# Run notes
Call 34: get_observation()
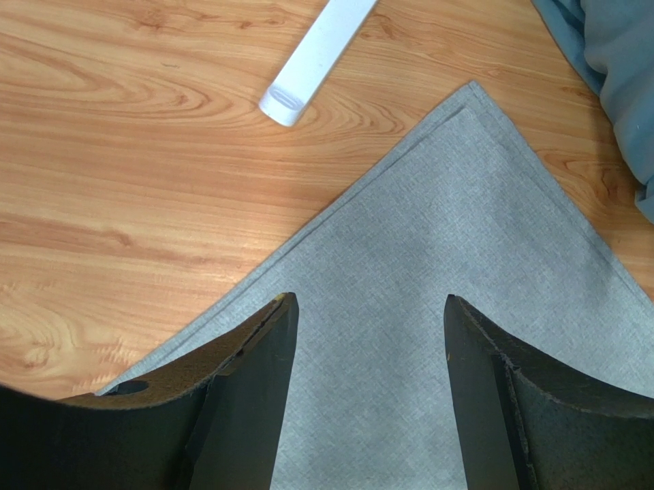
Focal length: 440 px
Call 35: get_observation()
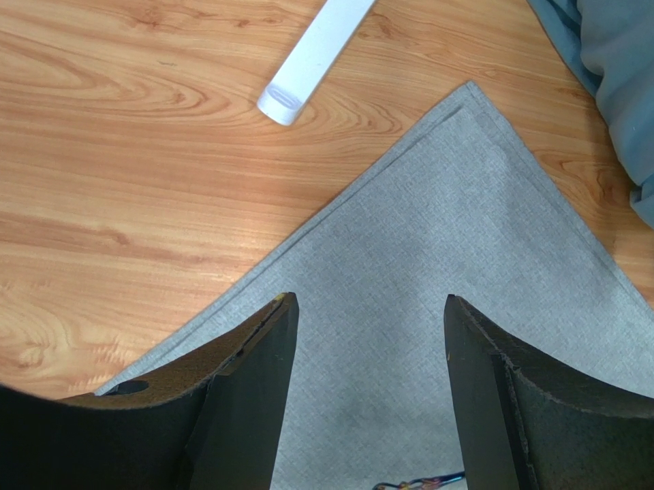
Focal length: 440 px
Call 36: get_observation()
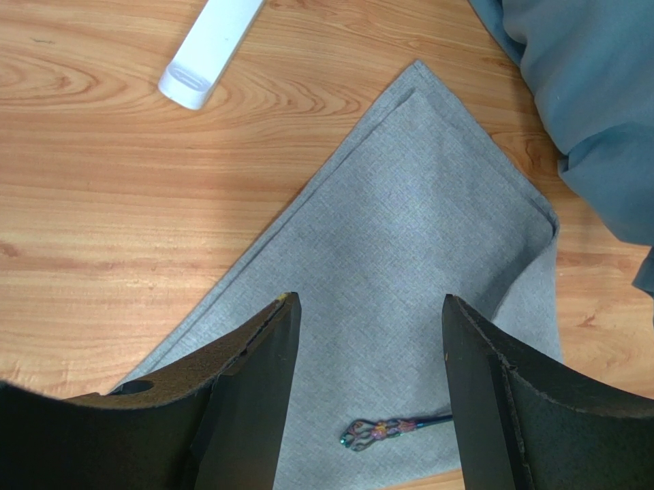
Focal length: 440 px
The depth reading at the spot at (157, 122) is 12.7 in.
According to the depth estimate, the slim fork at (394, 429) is 14.3 in from the camera.
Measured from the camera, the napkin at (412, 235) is 14.5 in away.
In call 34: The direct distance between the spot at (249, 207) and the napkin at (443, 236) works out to 6.3 in.
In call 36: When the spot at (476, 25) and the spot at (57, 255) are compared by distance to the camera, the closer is the spot at (57, 255).
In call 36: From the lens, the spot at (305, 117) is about 13.7 in away.
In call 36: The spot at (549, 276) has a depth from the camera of 15.9 in.
